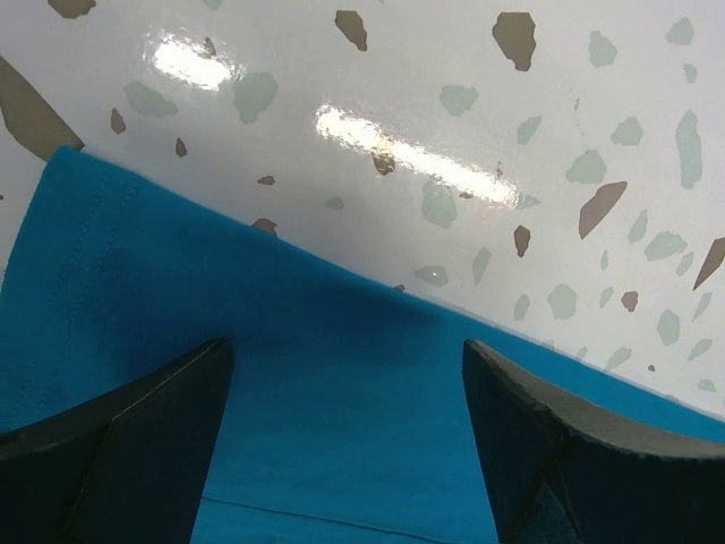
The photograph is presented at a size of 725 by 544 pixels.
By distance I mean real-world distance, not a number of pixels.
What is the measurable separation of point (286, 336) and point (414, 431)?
0.073m

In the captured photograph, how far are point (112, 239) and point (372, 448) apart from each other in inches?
4.98

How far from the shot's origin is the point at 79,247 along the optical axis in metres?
0.127

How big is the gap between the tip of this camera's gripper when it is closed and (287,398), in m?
0.037

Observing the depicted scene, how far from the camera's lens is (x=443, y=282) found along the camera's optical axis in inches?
6.60

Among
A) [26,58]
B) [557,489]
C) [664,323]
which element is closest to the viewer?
[557,489]

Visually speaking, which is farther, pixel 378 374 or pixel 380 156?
pixel 378 374

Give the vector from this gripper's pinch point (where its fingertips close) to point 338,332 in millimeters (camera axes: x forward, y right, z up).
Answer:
(13, -3, 4)

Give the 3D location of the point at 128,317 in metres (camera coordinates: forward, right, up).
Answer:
(0.138, -0.076, -0.013)

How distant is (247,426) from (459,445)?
9.4 cm

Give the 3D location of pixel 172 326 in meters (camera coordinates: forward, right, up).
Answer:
(0.144, -0.064, -0.017)

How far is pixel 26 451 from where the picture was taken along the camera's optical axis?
0.201 ft

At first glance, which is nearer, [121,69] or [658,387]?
[121,69]

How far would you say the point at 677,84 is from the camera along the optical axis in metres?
0.167

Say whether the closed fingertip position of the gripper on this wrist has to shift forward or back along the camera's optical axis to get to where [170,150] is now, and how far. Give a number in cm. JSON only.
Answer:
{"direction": "back", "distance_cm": 1.9}

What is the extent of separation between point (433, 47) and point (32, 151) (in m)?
0.121

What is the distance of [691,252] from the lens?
196 mm

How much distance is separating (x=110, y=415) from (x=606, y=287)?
187mm

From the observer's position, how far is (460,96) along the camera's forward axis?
0.482 ft

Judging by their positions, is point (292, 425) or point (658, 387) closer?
point (292, 425)

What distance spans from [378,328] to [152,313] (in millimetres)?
77

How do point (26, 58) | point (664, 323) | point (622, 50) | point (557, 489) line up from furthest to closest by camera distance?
point (664, 323) > point (622, 50) > point (26, 58) > point (557, 489)

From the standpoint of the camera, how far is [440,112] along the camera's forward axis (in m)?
0.147

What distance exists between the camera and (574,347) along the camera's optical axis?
0.196 metres

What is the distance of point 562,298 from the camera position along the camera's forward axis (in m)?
0.185

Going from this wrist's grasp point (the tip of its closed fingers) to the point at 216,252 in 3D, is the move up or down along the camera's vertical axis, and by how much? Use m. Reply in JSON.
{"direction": "up", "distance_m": 0.032}

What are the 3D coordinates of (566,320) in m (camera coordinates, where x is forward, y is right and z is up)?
(0.190, 0.085, -0.019)
